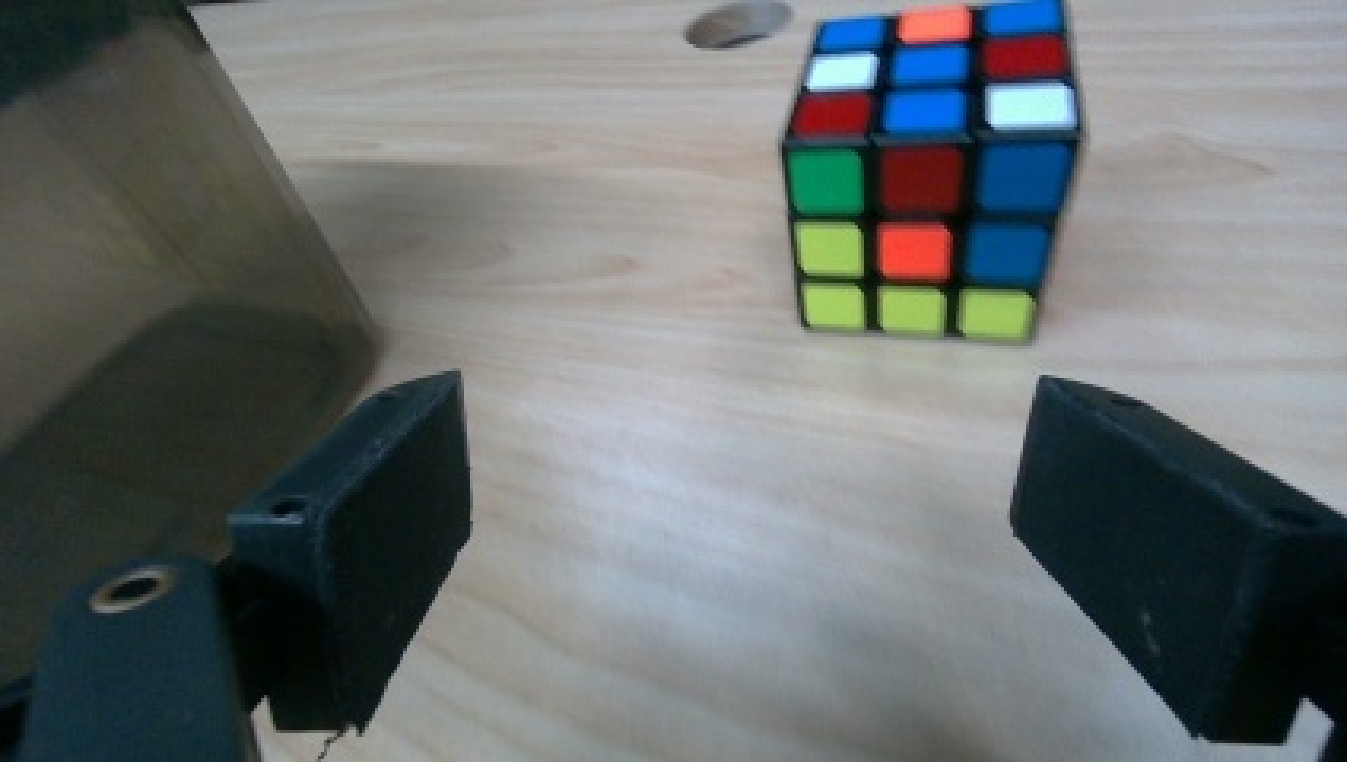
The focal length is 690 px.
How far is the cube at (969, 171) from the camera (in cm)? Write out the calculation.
Real span ≈ 5.5 cm
Edge pixels: (786, 171), (1075, 171)
Span in the image = 1075 − 786 = 289 px
Distance = focal length × real span / span in the image = 690 × 5.5 / 289 = 13.1 cm
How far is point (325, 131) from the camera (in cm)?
34.9
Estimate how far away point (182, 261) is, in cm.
15.4
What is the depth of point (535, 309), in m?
0.216
